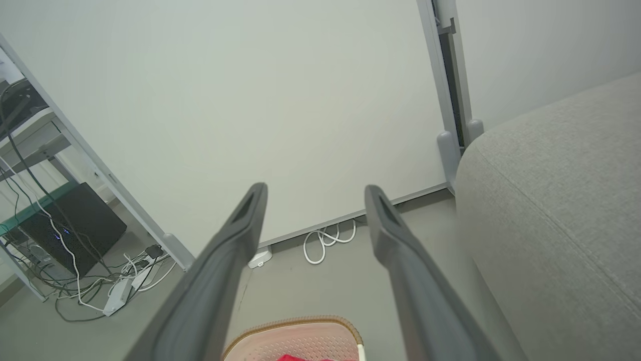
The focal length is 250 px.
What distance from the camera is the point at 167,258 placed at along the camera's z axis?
1.24 m

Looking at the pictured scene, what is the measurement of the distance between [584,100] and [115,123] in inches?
39.79

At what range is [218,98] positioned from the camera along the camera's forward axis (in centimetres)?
62.7

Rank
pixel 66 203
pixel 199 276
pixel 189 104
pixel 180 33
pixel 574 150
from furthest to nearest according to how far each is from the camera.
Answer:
pixel 66 203
pixel 189 104
pixel 180 33
pixel 574 150
pixel 199 276

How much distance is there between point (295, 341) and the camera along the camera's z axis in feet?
1.61

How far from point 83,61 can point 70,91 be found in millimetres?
100

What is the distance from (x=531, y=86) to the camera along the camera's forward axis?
23.69 inches

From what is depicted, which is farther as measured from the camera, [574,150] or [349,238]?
[349,238]

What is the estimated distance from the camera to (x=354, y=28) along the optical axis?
54.6 cm

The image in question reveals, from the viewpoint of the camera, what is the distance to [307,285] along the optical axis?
731mm

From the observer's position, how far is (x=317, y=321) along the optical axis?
0.46 metres

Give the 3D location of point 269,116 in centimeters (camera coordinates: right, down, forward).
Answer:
(-13.0, -16.4, 64.7)

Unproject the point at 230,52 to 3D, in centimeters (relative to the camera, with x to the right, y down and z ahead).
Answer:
(-20.9, -29.6, 57.4)

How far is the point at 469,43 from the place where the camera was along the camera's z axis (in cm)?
55.9

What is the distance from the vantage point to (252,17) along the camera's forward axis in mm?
538

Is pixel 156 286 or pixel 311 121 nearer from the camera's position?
pixel 311 121

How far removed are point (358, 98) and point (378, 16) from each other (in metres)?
0.18

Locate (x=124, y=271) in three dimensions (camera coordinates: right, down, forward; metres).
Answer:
(-1.016, 0.487, 1.245)

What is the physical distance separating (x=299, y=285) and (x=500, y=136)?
2.087 feet

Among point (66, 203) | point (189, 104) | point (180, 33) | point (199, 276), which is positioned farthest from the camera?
point (66, 203)

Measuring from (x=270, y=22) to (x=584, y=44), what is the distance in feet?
2.46

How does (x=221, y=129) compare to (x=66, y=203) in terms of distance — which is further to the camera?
(x=66, y=203)

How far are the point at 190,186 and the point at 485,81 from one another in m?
0.87
